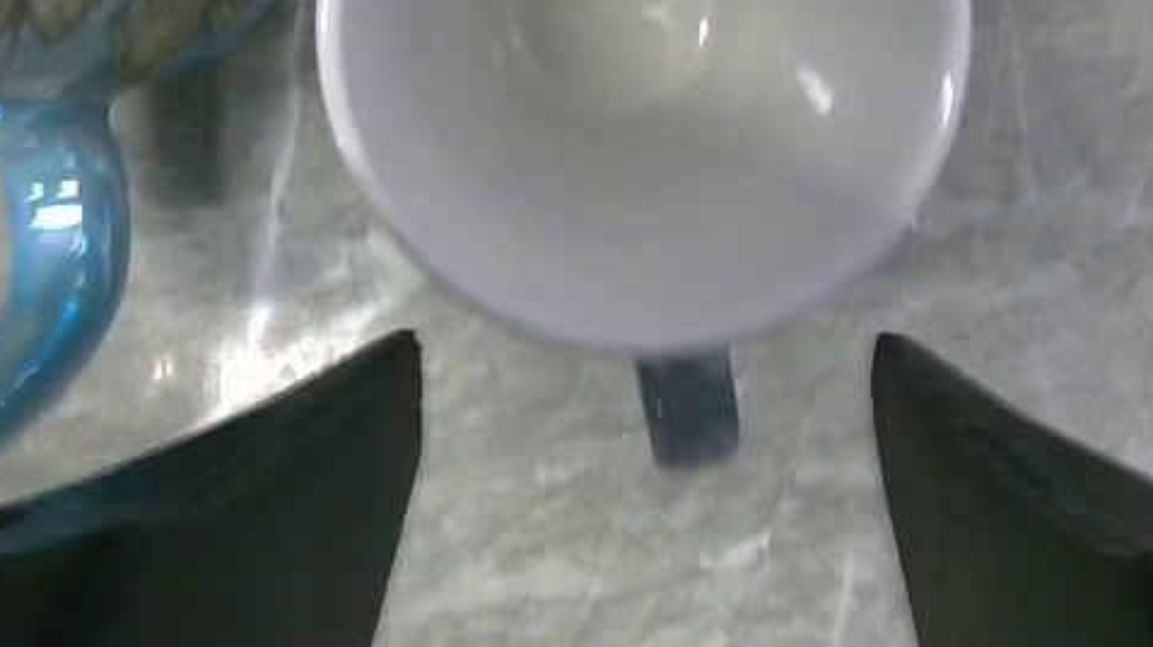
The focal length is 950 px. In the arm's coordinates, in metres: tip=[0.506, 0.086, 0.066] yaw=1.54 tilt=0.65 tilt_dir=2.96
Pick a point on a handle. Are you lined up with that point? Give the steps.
Handle: pixel (59, 160)
Where the gripper would land if it went straight down: (644, 356)
Offset right in the picture ~ -0.091 m
Offset up in the picture ~ 0.030 m
Picture right, in the arm's axes = (cos(yaw), sin(yaw)) = (cos(1.54), sin(1.54)) = (0.031, 1.000)
Picture up, in the arm's axes = (-sin(yaw), cos(yaw)) = (-1.000, 0.031)
Move = offset right * picture right + offset up * picture up = -0.091 * (0.031, 1.000) + 0.030 * (-1.000, 0.031) = (-0.033, -0.090) m
New position = tip + move = (0.506, 0.086) + (-0.033, -0.090) = (0.473, -0.004) m
Distance to move = sqrt((-0.033)**2 + (-0.090)**2) = 0.096 m
Lined up (within 0.02 m)? 0.096 >= 0.02, so no
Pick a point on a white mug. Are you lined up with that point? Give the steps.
White mug: pixel (647, 20)
Where the gripper would land if it went straight down: (644, 356)
Offset right in the picture ~ 0.004 m
Offset up in the picture ~ 0.051 m
Picture right, in the arm's axes = (cos(yaw), sin(yaw)) = (cos(1.54), sin(1.54)) = (0.031, 1.000)
Picture up, in the arm's axes = (-sin(yaw), cos(yaw)) = (-1.000, 0.031)
Move = offset right * picture right + offset up * picture up = 0.004 * (0.031, 1.000) + 0.051 * (-1.000, 0.031) = (-0.051, 0.006) m
New position = tip + move = (0.506, 0.086) + (-0.051, 0.006) = (0.455, 0.092) m
Distance to move = sqrt((-0.051)**2 + 0.006**2) = 0.051 m
Lined up (within 0.02 m)? 0.051 >= 0.02, so no
